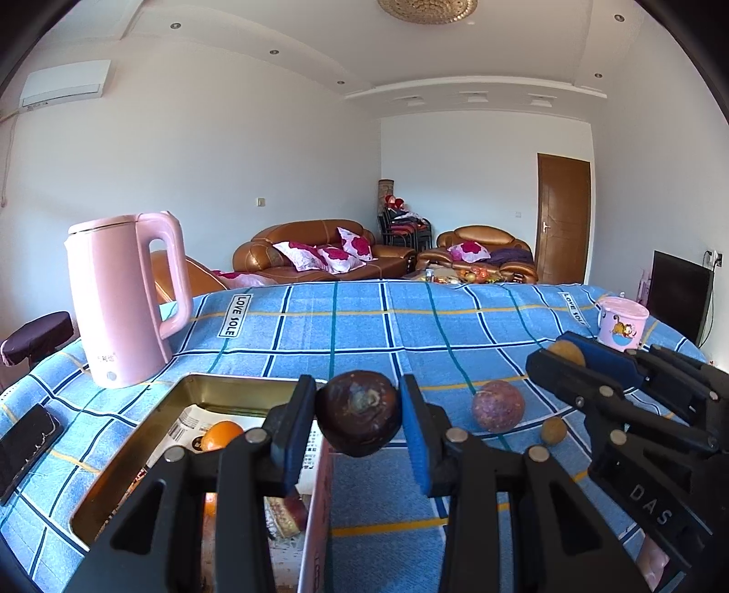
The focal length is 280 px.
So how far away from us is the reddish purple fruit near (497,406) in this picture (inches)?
Close to 8 in.
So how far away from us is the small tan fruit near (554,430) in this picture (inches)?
Close to 7 in.
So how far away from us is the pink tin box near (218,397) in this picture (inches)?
Close to 10 in.
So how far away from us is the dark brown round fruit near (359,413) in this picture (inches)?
Close to 4 in.
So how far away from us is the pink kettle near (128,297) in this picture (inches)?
Close to 10 in.
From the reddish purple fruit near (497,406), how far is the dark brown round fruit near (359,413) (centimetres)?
It comes to 16 cm.
